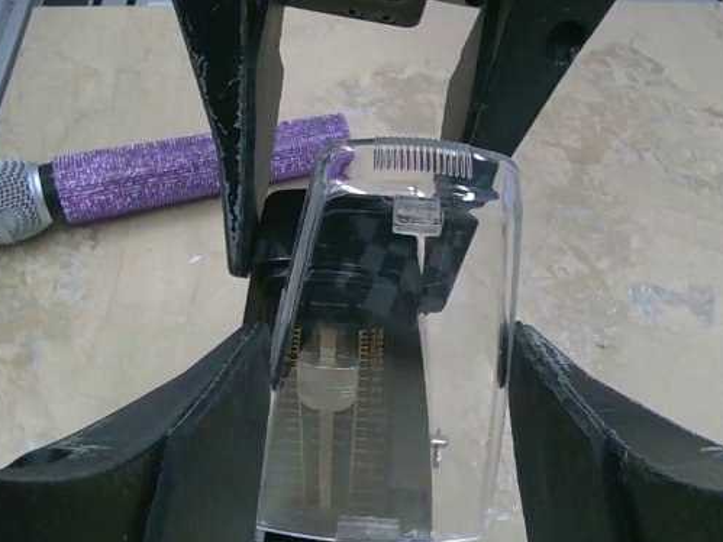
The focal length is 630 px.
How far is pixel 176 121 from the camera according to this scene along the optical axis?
1.533 ft

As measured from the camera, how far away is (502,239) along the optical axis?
117mm

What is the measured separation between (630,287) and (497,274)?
0.310 meters

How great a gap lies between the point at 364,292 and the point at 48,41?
0.506 meters

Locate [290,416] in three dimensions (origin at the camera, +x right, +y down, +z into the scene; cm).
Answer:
(-1.5, 3.1, 13.7)

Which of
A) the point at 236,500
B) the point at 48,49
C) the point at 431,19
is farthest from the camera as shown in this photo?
the point at 431,19

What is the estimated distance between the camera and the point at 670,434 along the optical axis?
0.082 meters

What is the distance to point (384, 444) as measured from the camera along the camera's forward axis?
13.6 centimetres

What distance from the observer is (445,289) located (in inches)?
4.74

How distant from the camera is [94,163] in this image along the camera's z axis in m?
0.381

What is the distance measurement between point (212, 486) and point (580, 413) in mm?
56

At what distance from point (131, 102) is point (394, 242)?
0.421 meters

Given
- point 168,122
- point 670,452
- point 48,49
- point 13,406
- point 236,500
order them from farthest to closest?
point 48,49
point 168,122
point 13,406
point 236,500
point 670,452

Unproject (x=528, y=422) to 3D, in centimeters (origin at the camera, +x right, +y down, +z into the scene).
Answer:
(3.2, 2.9, 12.0)

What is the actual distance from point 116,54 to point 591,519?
1.733 feet

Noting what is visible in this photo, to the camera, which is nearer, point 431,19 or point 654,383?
point 654,383

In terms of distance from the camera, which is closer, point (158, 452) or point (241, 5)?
point (158, 452)

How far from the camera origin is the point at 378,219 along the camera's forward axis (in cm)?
11.5

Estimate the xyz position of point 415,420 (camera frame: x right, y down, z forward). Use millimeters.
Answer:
(12, 32, 134)

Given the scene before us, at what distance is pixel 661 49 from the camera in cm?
55.8

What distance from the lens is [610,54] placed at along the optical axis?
549 millimetres

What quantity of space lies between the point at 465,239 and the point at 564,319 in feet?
0.927

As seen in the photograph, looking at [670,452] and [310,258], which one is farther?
[310,258]
